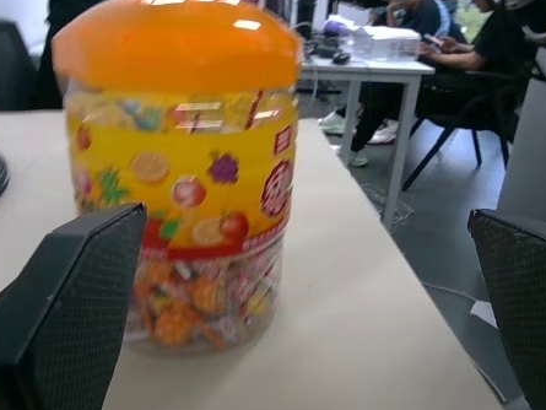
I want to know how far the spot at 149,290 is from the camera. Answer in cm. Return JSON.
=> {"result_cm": 27.9}
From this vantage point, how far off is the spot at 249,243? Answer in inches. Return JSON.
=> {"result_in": 10.7}
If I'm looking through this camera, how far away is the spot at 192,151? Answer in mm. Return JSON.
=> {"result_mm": 237}
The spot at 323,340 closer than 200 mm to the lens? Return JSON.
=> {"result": false}
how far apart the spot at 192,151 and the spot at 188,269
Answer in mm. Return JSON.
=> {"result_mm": 69}
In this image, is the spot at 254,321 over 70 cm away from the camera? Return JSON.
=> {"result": false}
